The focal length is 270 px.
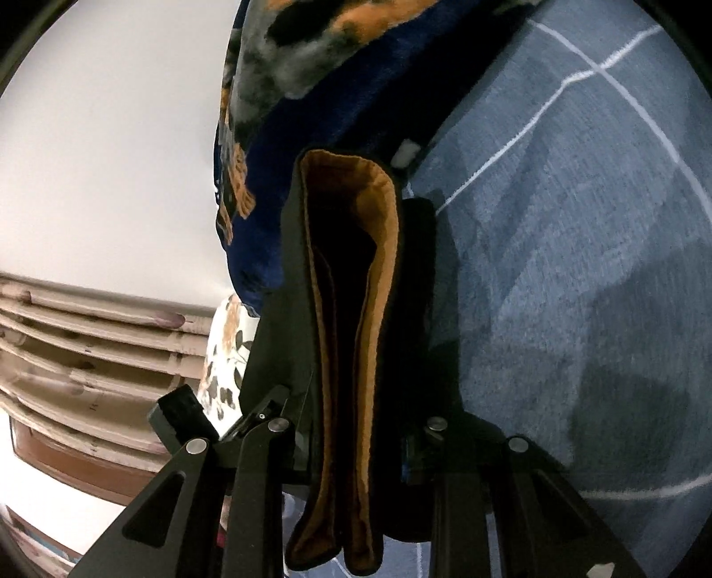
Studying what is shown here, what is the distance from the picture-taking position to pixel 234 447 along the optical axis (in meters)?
0.072

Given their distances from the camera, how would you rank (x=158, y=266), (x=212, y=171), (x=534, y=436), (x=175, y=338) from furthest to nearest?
1. (x=175, y=338)
2. (x=158, y=266)
3. (x=212, y=171)
4. (x=534, y=436)

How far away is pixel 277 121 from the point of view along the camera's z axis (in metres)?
0.123

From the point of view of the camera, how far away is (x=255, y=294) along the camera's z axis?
14.30 inches

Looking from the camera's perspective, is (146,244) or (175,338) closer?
(146,244)

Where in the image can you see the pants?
(347, 311)

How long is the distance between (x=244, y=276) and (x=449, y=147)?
0.935 feet

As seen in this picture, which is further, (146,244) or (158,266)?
(158,266)

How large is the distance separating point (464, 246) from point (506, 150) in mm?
43

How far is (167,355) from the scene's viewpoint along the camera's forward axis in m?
0.900

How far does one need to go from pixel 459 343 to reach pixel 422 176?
0.088 metres

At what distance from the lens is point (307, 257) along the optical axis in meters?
0.095

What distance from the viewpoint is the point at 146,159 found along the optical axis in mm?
317

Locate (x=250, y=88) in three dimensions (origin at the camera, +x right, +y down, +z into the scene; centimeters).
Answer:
(-5.8, -11.9, 11.0)

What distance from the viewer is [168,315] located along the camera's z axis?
3.096ft

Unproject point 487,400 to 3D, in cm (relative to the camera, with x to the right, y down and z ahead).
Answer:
(4.6, 3.4, 8.2)

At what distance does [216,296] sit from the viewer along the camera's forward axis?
36.25 inches

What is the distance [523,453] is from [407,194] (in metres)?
0.133
